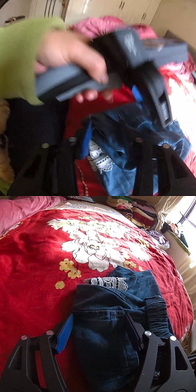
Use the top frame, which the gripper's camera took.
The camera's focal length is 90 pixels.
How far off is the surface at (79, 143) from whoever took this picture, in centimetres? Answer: 6.8 centimetres.
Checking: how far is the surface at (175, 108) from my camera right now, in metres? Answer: 0.229 metres.
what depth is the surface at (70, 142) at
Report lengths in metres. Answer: 0.067 metres.
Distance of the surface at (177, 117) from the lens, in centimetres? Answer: 20.5 centimetres.
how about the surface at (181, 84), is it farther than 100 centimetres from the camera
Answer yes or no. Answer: No.
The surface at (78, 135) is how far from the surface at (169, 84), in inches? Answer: 15.6 inches.
